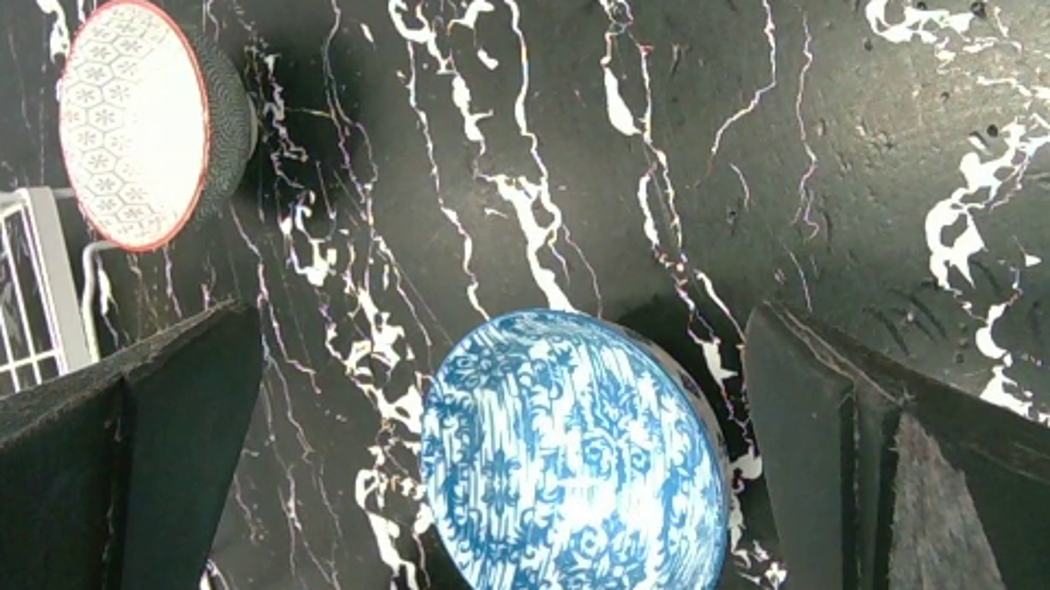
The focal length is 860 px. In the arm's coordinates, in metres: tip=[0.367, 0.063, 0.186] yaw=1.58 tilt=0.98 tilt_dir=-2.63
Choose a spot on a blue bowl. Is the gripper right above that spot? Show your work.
Blue bowl: at (575, 453)
Where the gripper would land: (804, 243)
Gap right in the picture ~ -0.084 m
Gap up in the picture ~ -0.085 m
Picture right, in the arm's axes = (cos(yaw), sin(yaw)) = (cos(1.58), sin(1.58)) = (-0.009, 1.000)
Picture up, in the arm's axes = (-sin(yaw), cos(yaw)) = (-1.000, -0.009)
Move = gap right * picture right + gap up * picture up = -0.084 * (-0.009, 1.000) + (-0.085) * (-1.000, -0.009) = (0.086, -0.083) m
Goal = tip + move = (0.367, 0.063) + (0.086, -0.083) = (0.453, -0.020) m
Distance to move = sqrt(0.086**2 + (-0.083)**2) = 0.120 m
Lined up (within 0.02 m)? 0.120 >= 0.02, so no
